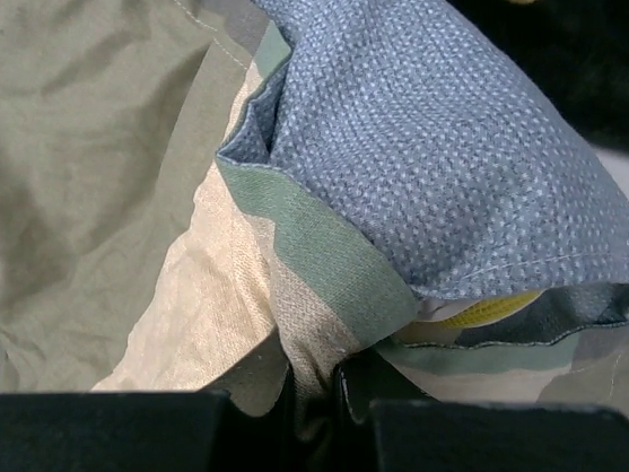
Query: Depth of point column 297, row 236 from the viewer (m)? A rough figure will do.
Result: approximately 0.11 metres
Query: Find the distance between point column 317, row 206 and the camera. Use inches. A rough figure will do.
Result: approximately 4 inches
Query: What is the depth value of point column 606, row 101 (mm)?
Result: approximately 272 millimetres
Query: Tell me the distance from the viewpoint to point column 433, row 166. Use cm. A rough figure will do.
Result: approximately 11 centimetres
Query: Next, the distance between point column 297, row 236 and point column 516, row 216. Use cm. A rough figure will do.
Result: approximately 5 centimetres
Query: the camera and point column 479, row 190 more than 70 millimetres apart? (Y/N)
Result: Y
